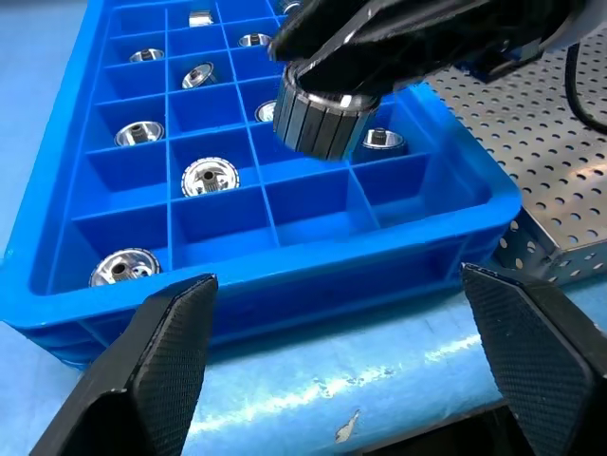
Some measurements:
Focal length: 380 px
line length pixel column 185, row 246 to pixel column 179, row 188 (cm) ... 3.7
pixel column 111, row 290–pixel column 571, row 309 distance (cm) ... 14.5
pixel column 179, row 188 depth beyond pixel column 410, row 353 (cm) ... 2.9
